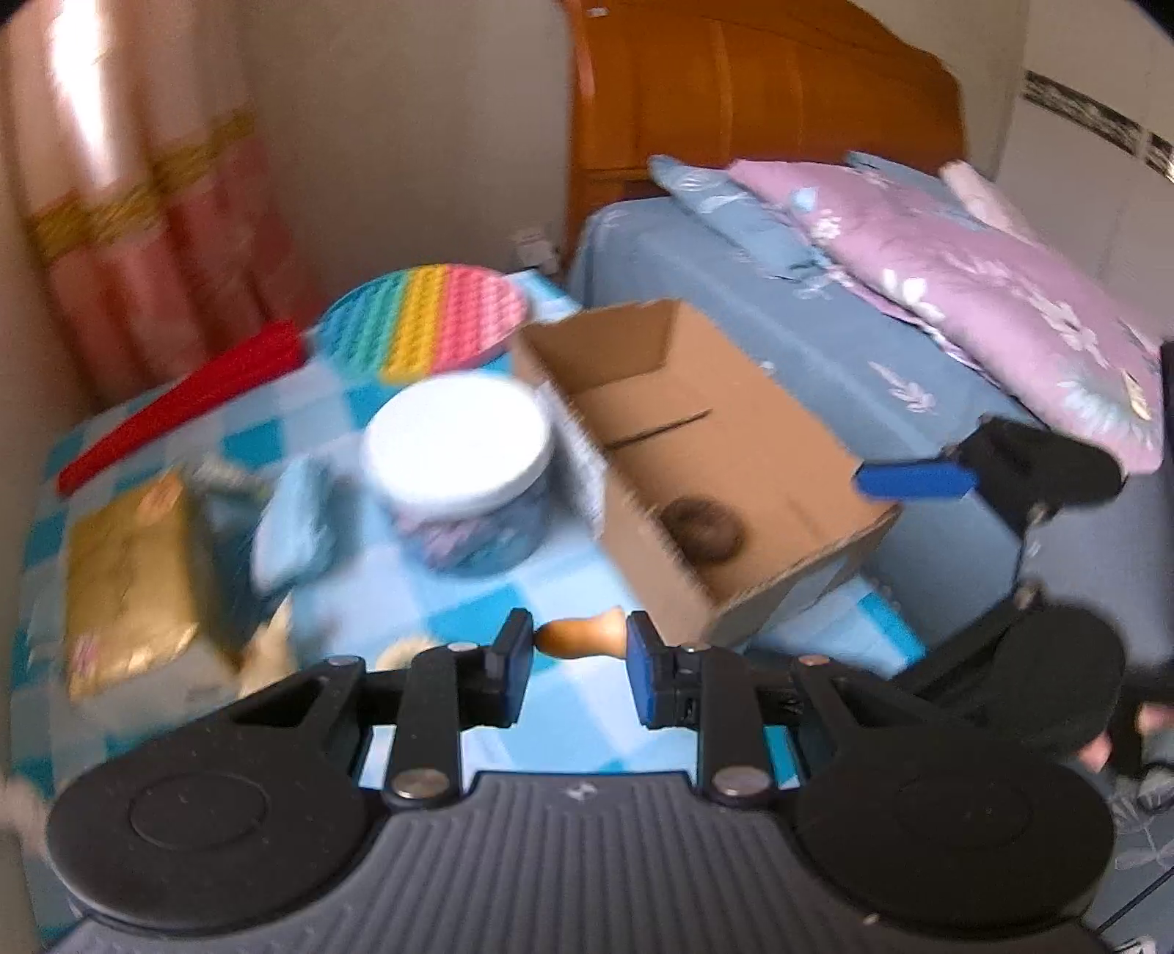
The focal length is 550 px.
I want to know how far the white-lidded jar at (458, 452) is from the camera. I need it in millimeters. 269 mm
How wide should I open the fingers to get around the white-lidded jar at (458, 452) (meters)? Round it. 0.09 m
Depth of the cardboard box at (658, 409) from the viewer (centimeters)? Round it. 40 cm
